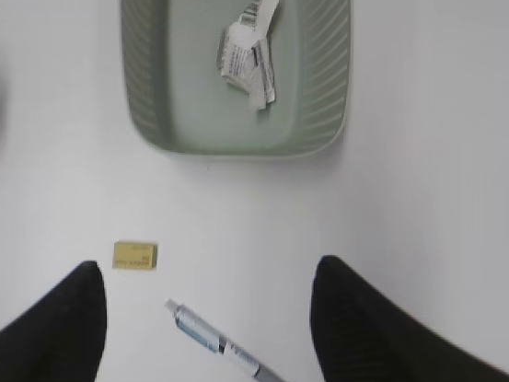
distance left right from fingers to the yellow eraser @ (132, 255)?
Left by 2.4 in.
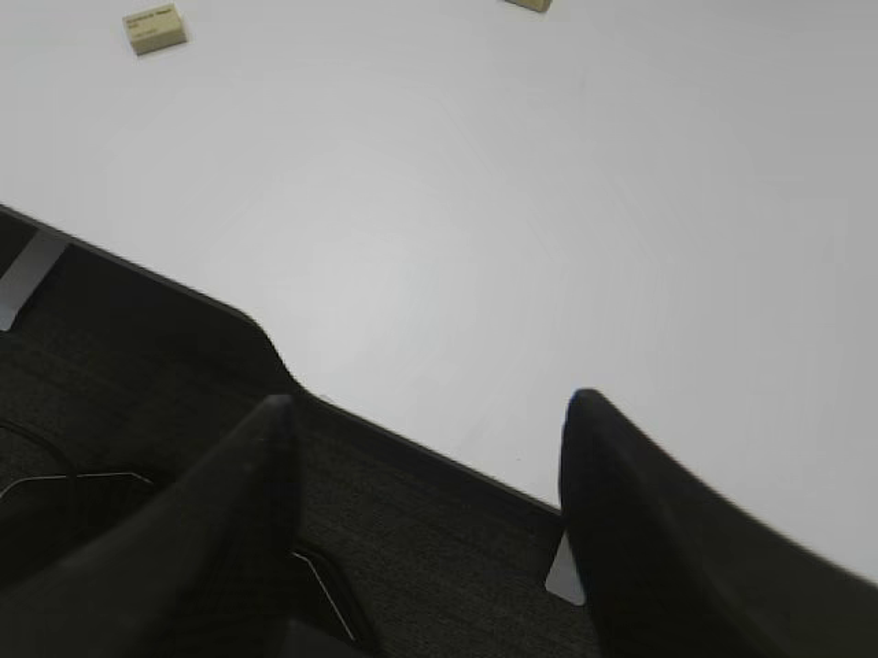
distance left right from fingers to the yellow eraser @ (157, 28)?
Left by 6.2 in.
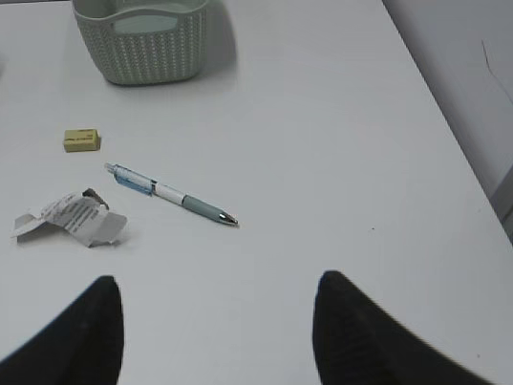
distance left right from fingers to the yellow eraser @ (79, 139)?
Left by 5.4 in.
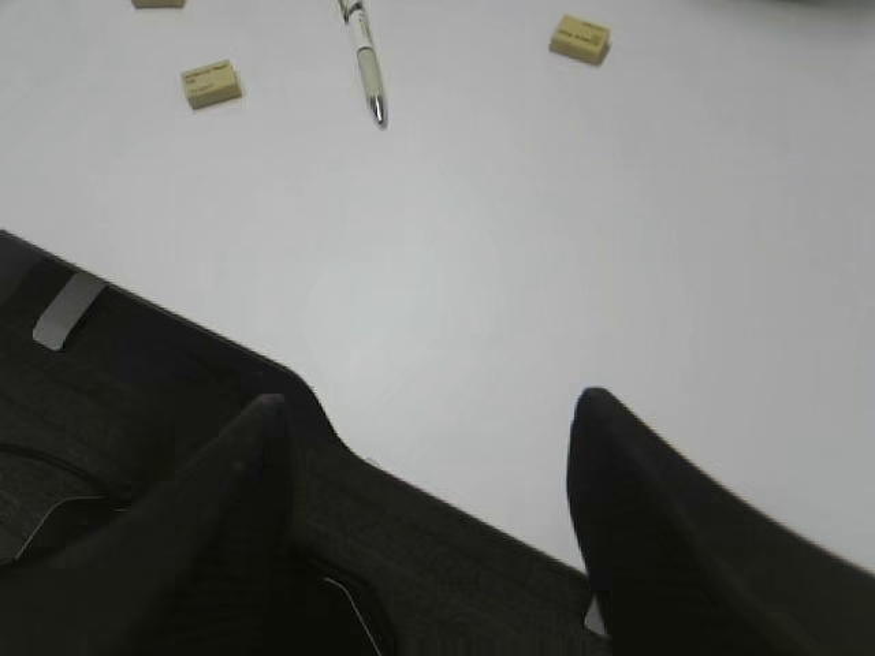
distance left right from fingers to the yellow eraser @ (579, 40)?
Right by 3.8 in.
